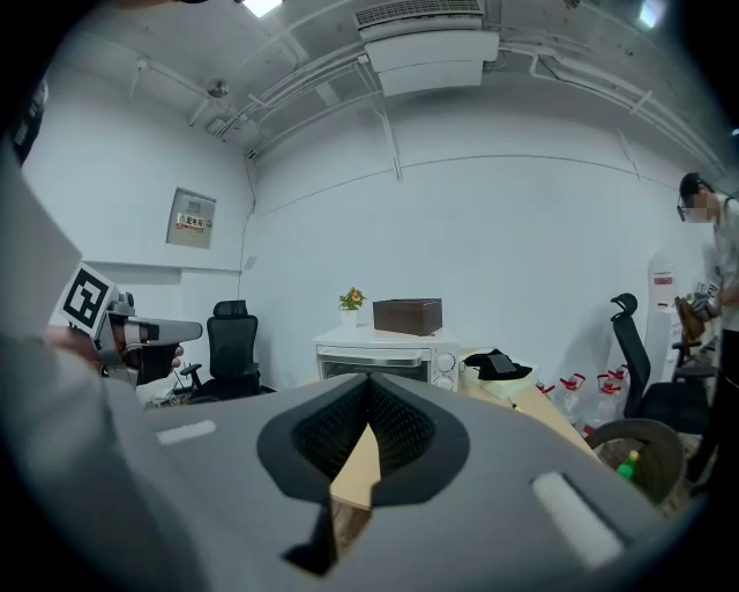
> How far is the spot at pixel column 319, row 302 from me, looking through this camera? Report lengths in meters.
Estimated at 1.49 metres.
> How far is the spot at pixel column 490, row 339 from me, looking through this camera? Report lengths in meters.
Estimated at 1.02 metres.
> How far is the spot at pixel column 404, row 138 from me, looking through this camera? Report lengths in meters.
Estimated at 1.22 metres.
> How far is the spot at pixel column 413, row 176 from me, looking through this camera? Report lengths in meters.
Estimated at 1.20 metres.
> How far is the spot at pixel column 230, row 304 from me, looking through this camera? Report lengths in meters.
Estimated at 1.44 metres.
